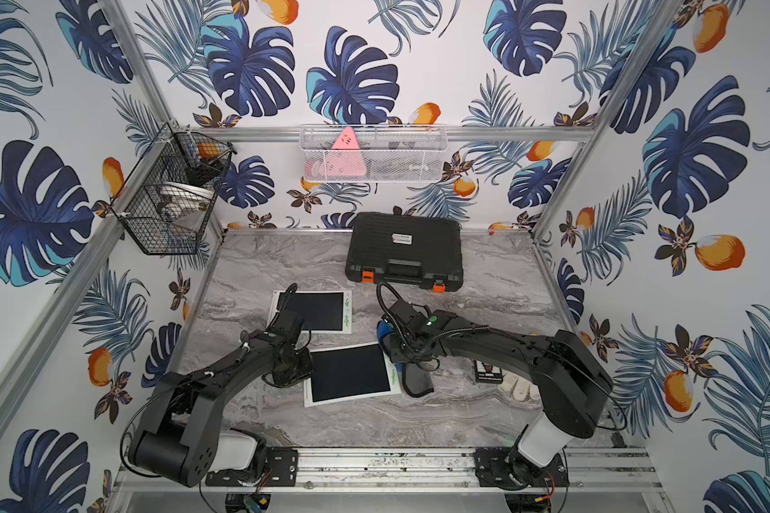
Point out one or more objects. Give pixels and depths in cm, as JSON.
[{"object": "black plastic tool case", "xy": [395, 248], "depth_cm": 110.9}, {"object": "black wire basket", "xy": [167, 207], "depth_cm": 84.7}]
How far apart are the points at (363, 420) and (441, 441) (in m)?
0.192
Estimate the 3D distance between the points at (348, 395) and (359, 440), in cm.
10.7
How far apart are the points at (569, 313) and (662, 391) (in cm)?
36.3
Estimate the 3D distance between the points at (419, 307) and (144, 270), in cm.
66.6
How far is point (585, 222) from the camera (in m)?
1.004
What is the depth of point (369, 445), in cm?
79.7
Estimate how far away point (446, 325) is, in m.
0.624
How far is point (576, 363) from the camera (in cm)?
50.6
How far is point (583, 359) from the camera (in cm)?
48.8
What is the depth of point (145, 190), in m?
0.792
